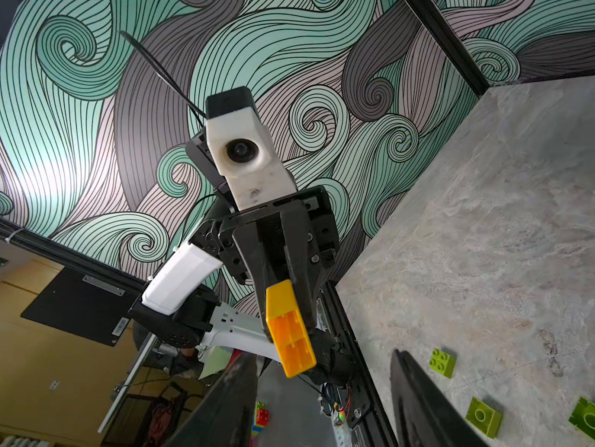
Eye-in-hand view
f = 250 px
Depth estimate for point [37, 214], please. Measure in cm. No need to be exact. Point [37, 214] sits about 70 centimetres away.
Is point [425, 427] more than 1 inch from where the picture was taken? yes
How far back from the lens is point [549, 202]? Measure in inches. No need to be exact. Around 15 inches.
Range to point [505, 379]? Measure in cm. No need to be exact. Looks like 33 centimetres.
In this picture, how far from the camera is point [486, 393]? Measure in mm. The depth is 343 millimetres.
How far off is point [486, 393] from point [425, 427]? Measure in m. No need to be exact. I get 0.41 metres.
